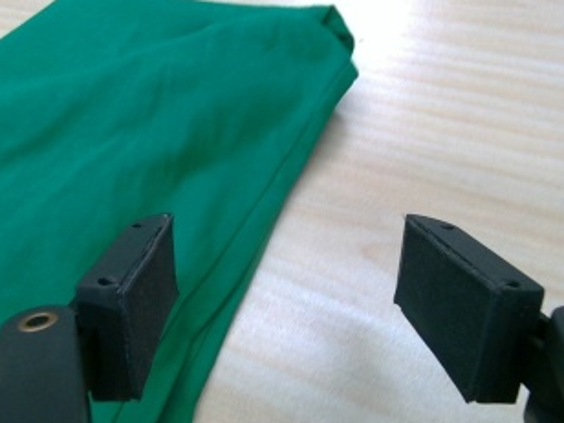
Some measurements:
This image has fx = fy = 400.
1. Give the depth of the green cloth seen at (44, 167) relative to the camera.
16.8 cm
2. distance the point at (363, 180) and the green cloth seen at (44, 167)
13.9 cm
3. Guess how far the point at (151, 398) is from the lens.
12.5 cm
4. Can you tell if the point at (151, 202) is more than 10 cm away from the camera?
Yes
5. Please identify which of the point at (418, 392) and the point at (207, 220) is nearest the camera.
The point at (418, 392)
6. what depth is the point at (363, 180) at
17.0 cm
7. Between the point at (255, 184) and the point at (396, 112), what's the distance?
7.5 cm
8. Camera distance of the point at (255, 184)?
16.8 cm
